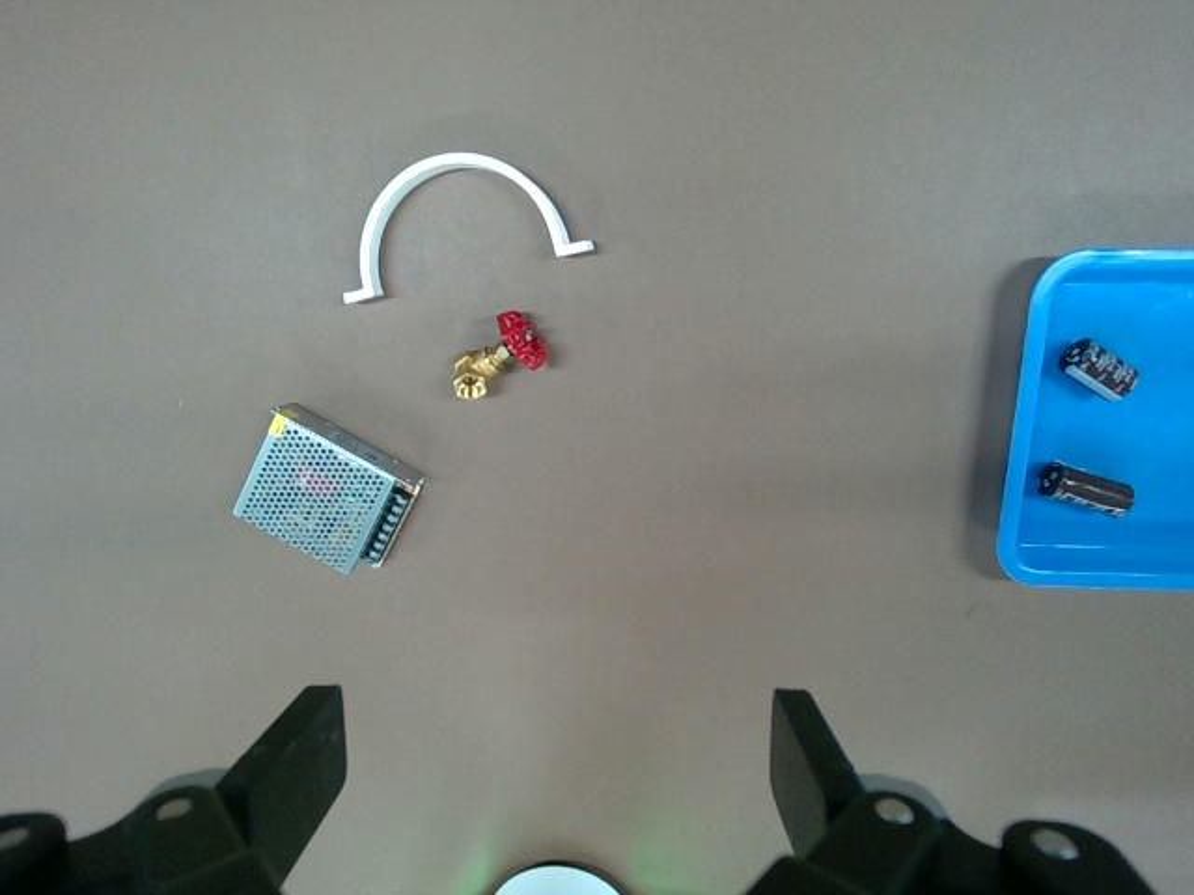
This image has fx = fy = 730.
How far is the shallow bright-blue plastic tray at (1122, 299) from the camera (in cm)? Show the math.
Actual size ≈ 26.6 cm
Opposite edges: (1096, 250), (1096, 586)
Apparent size = 586 − 250 = 336 px
Depth = focal length × actual size ÷ apparent size = 730 × 26.6 ÷ 336 = 57.8 cm
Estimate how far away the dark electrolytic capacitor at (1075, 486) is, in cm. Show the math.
Actual size ≈ 7.0 cm
Opposite edges: (1042, 476), (1132, 505)
Apparent size = √((1132 − 1042)² + (505 − 476)²) = 95 px
Depth = focal length × actual size ÷ apparent size = 730 × 7.0 ÷ 95 = 53.8 cm
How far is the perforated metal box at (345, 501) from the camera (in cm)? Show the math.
Actual size ≈ 12.7 cm
Opposite edges: (257, 455), (398, 529)
Apparent size = √((398 − 257)² + (529 − 455)²) = 159 px
Depth = focal length × actual size ÷ apparent size = 730 × 12.7 ÷ 159 = 58.3 cm
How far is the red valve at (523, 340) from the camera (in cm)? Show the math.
Actual size ≈ 5.0 cm
Opposite edges: (504, 314), (542, 367)
Apparent size = √((542 − 504)² + (367 − 314)²) = 65 px
Depth = focal length × actual size ÷ apparent size = 730 × 5.0 ÷ 65 = 56.2 cm
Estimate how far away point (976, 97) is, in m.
0.531
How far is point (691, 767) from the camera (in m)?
0.675
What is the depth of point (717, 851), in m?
0.694
